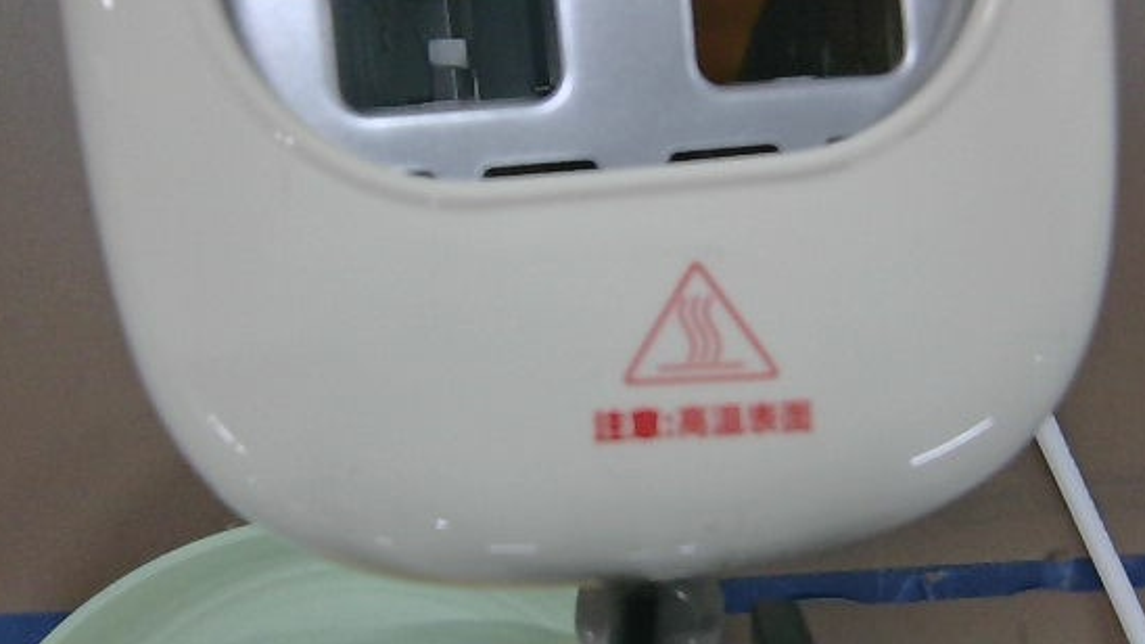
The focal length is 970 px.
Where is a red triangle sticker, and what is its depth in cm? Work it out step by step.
Pixel: (700, 341)
Edge pixels: (696, 262), (702, 381)
Apparent size = sqrt((702 - 696)**2 + (381 - 262)**2) = 119 px
True size ~ 1.4 cm
Depth = focal length * true size / apparent size = 970 * 1.4 / 119 = 11.4 cm
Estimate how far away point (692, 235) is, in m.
0.111
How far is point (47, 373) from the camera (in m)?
0.253
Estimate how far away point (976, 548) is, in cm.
27.8
